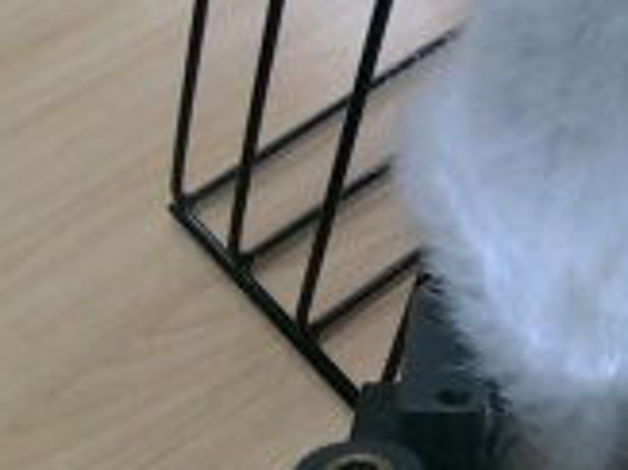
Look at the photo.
**Please tell me the depth of point (x=325, y=290) as seen from the camera. Use cm. Roughly is fine.**
23

**Find the distance between point (x=487, y=182) and the camera. Use cm. Roughly is fine.**
9

**How far into the scene is point (x=125, y=40), counting from the camera? Use cm. Roughly is fine.**
31

**Identify whichever of point (x=495, y=317) and point (x=167, y=59) lies farther from the camera.**
point (x=167, y=59)

